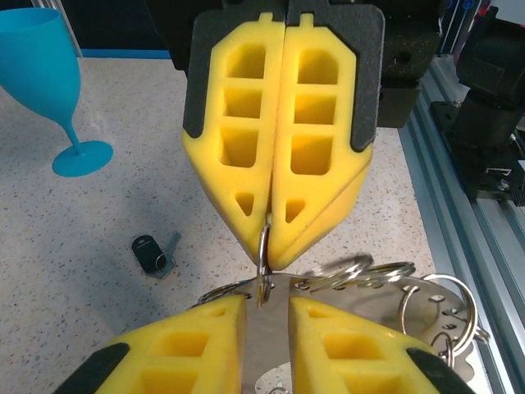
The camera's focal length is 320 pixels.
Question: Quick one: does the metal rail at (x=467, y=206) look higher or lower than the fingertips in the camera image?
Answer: higher

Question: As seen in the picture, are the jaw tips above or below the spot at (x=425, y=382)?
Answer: above

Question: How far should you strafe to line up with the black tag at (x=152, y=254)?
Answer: 10.8 cm to the left

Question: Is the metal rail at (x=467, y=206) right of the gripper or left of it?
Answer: right

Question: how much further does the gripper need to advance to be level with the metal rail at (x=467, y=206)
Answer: ~23.1 cm

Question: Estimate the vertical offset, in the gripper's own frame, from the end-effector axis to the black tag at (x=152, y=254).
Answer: 11.1 cm down

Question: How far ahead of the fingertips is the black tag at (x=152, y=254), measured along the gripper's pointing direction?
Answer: ~17.2 cm

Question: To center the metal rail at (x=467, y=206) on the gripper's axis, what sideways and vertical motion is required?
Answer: 21.3 cm to the right and 8.9 cm down

